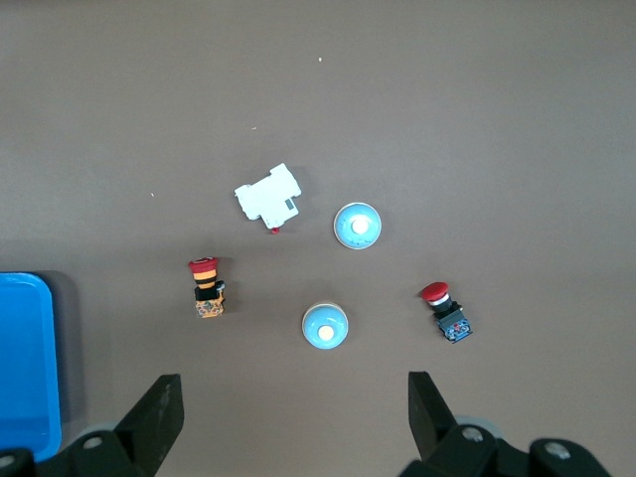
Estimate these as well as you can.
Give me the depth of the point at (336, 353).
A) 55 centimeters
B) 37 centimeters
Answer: A
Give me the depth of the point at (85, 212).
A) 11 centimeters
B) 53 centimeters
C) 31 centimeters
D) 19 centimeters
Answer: B
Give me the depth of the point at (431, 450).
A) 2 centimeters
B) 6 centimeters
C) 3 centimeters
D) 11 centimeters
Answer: D
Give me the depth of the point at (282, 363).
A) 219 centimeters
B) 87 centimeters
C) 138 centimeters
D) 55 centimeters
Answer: D
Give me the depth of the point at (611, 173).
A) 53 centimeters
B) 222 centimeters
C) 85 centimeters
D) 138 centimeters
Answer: A
